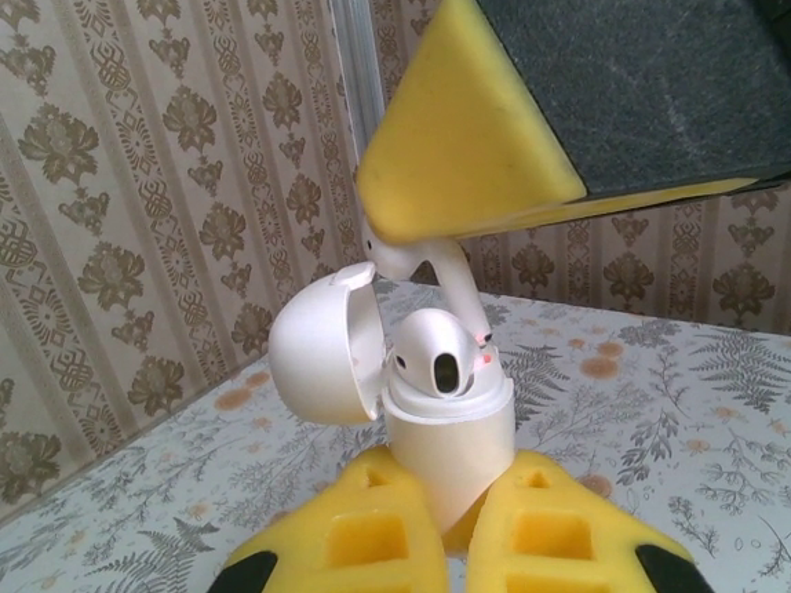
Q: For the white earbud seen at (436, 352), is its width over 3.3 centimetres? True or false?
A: false
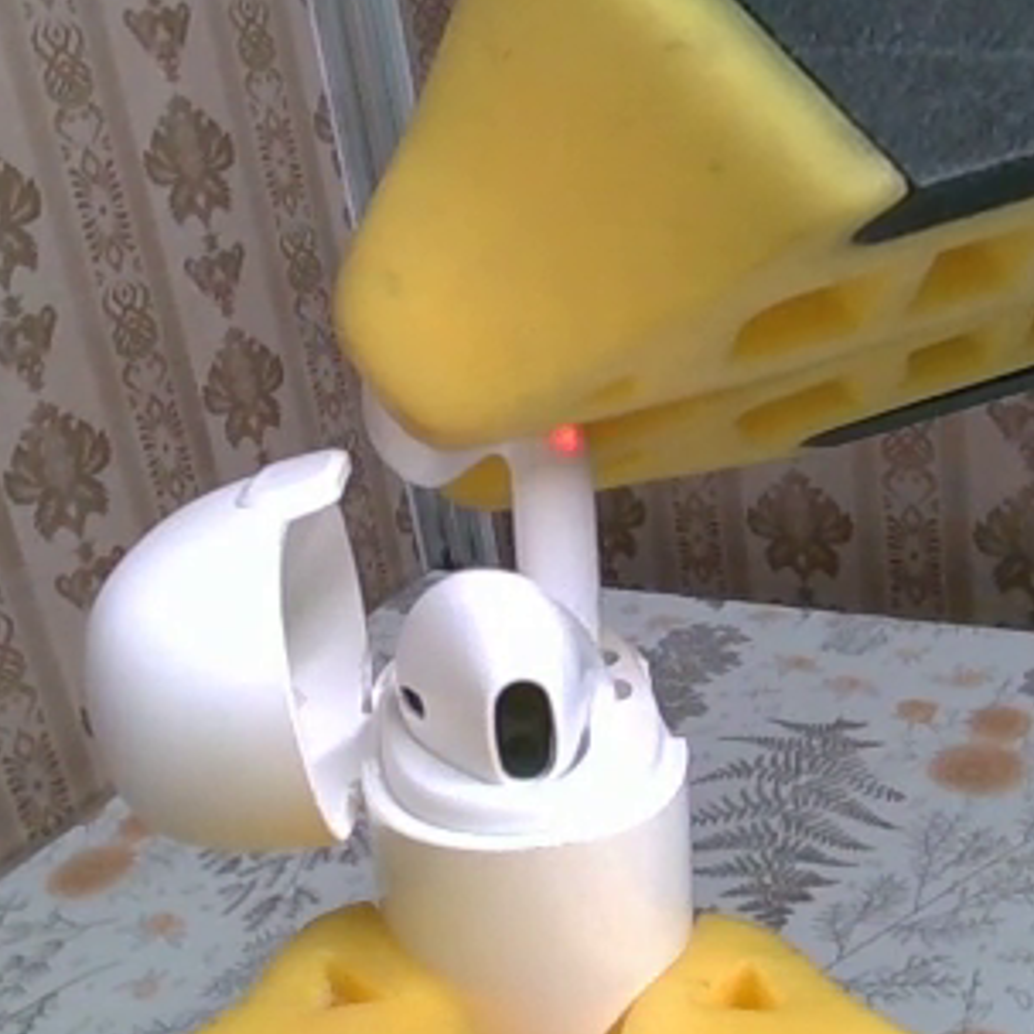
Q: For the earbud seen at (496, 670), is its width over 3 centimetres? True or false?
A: false
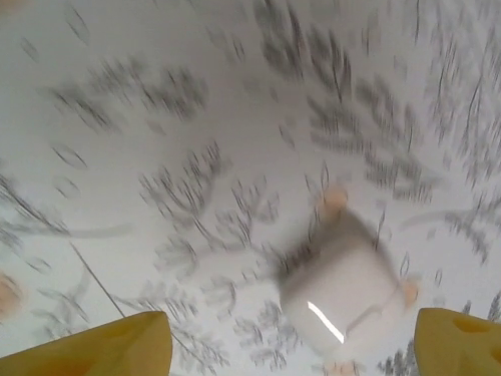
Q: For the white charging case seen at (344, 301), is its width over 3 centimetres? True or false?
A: true
